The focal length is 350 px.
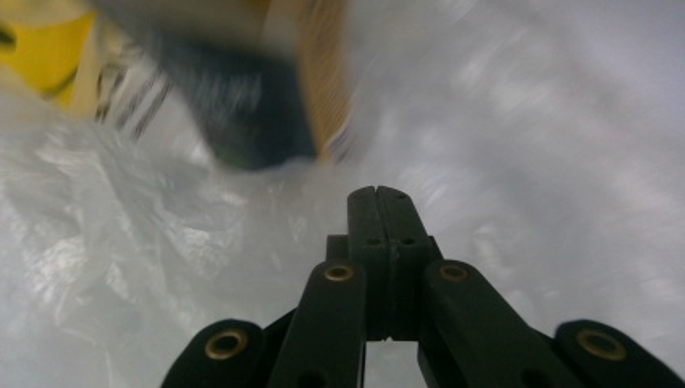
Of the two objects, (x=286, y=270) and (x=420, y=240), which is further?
(x=286, y=270)

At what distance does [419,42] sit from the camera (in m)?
0.167

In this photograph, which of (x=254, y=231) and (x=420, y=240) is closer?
(x=420, y=240)

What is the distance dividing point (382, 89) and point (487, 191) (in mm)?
65

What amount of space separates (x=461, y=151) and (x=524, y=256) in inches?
1.99

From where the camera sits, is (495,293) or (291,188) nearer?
(495,293)

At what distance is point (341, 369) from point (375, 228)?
1.67 inches

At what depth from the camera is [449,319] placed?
59mm

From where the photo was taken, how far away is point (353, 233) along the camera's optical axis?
0.086 metres

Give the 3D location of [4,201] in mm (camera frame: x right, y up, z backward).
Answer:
(-134, -3, -138)

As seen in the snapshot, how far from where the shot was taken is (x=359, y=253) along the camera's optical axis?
0.080m

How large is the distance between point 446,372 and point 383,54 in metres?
0.142

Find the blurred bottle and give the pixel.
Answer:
(267, 105)

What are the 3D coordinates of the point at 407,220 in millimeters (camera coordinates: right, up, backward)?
(17, -7, -91)

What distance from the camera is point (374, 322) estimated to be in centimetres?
7.8

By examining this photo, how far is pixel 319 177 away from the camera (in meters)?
0.142

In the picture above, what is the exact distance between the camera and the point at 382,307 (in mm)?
79

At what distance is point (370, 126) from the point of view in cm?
15.7
